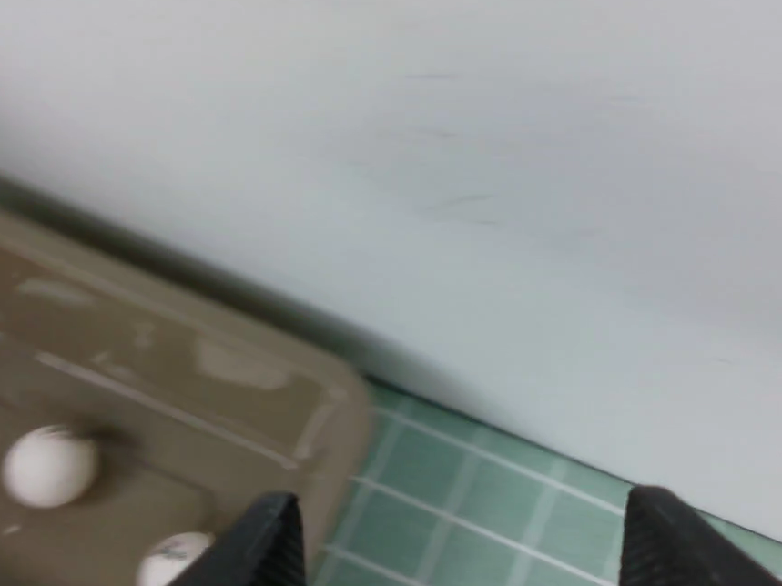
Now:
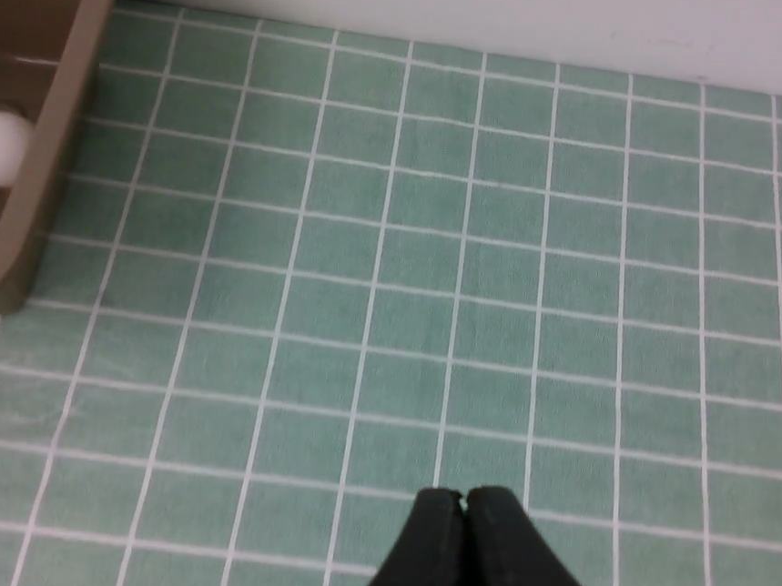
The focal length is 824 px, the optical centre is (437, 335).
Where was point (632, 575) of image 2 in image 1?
out of view
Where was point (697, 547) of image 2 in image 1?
out of view
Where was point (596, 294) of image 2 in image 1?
out of view
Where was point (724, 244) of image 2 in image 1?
out of view
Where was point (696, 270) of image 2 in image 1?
out of view
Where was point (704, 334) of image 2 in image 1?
out of view
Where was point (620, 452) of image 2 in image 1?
out of view
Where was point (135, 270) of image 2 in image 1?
out of view
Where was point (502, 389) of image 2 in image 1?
out of view
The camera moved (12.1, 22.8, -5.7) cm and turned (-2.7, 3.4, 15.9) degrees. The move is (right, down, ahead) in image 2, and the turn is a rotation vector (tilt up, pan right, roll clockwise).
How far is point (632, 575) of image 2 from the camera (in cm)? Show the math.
In image 1: out of view, so can't triangulate
Depth ≈ 42.9 cm
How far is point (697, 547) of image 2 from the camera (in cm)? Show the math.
In image 1: out of view, so can't triangulate
Depth ≈ 43.8 cm
